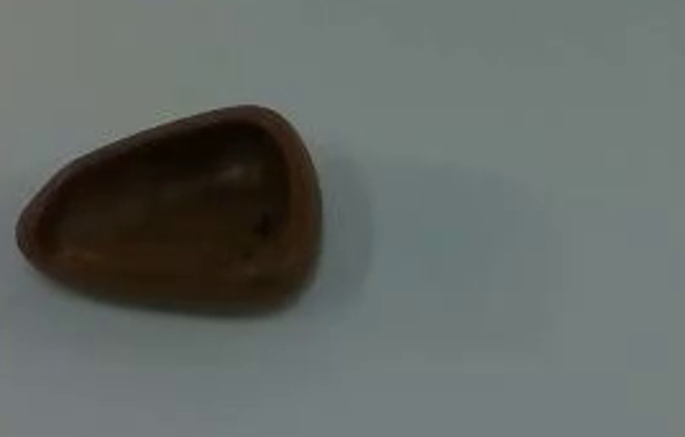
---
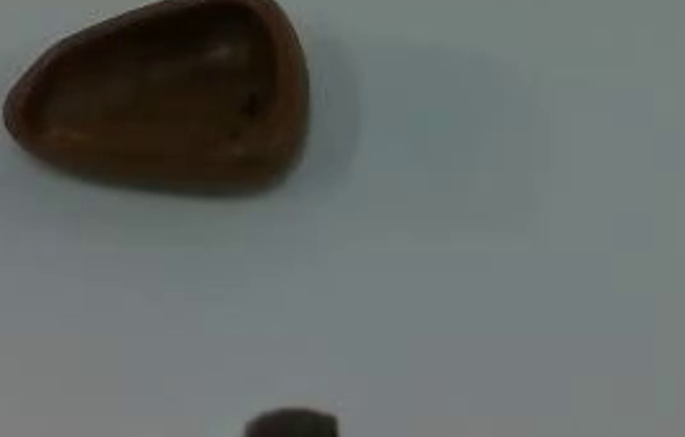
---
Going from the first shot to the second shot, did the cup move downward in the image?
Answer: No.
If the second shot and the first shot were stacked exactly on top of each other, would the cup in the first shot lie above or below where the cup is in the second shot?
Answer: Below.
